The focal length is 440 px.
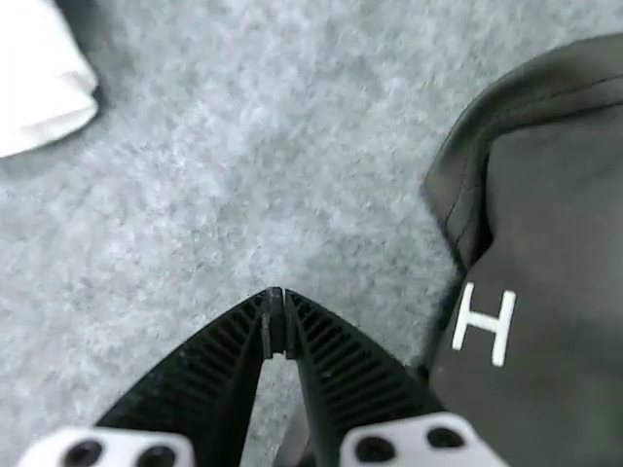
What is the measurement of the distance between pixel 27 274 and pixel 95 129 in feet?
0.169

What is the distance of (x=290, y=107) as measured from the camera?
129 millimetres

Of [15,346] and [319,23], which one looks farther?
[15,346]

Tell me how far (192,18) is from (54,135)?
0.172 ft

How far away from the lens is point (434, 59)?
0.131m

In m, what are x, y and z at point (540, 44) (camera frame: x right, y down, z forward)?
(0.072, -0.055, 0.133)

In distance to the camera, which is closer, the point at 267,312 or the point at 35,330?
the point at 267,312

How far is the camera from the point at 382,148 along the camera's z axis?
13.6cm

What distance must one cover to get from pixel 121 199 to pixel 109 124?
0.89 inches

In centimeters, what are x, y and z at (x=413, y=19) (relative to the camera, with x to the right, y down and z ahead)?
(3.2, -6.0, 12.7)

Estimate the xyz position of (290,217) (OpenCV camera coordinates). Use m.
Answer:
(-0.003, -0.003, 0.138)

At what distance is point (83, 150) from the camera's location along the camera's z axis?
132 millimetres

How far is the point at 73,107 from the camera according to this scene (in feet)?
0.414

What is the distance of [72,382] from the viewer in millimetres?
148

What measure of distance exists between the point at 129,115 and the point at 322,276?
3.03 inches

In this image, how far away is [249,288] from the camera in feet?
0.470

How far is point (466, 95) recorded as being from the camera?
0.134 m

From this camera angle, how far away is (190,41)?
12.5 cm

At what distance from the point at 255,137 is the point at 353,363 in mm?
70

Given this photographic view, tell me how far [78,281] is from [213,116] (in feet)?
0.224
